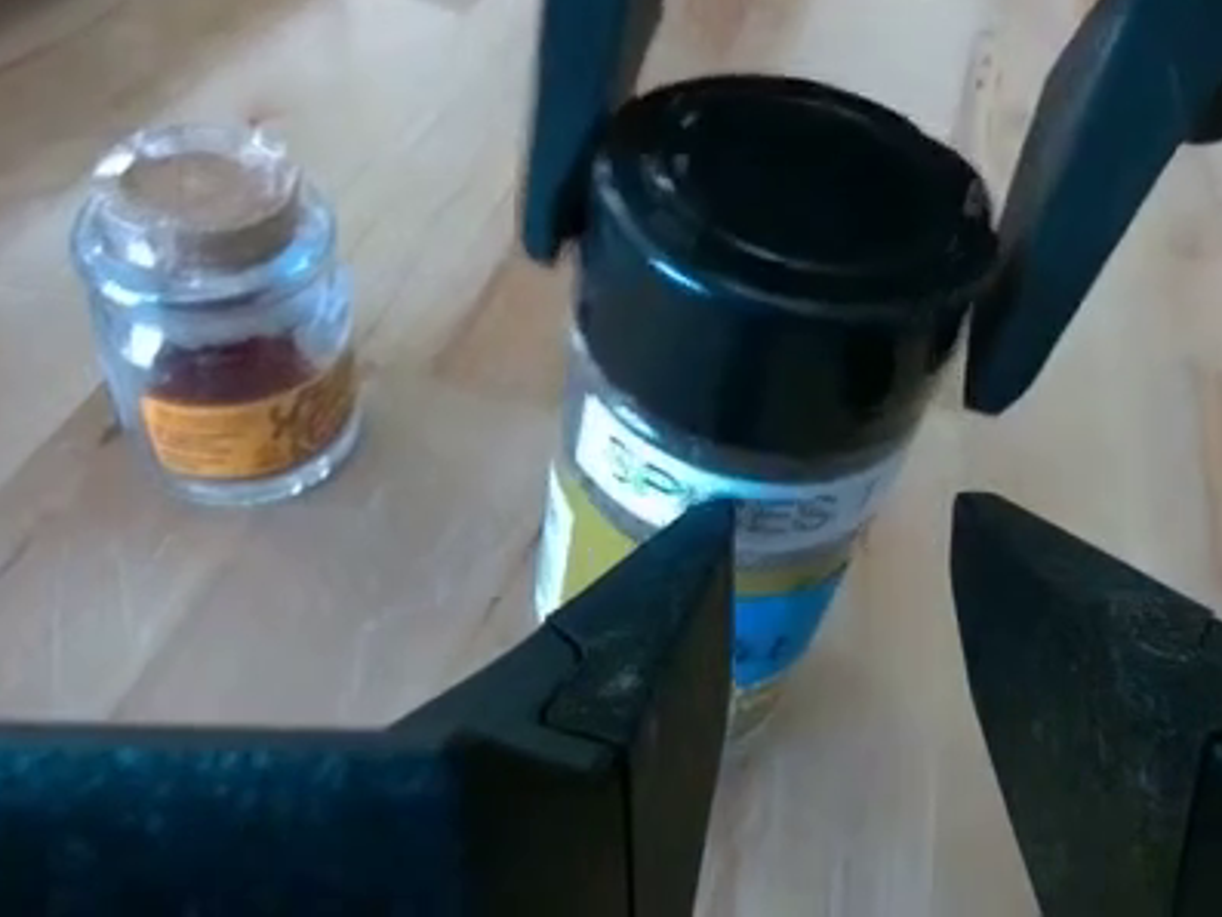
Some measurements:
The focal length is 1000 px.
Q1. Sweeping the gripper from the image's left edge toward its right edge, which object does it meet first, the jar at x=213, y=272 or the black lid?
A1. The jar.

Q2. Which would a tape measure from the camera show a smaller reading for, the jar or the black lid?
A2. The black lid.

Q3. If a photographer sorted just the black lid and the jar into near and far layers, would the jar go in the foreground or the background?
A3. The background.

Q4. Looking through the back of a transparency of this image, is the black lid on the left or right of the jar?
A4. Left.

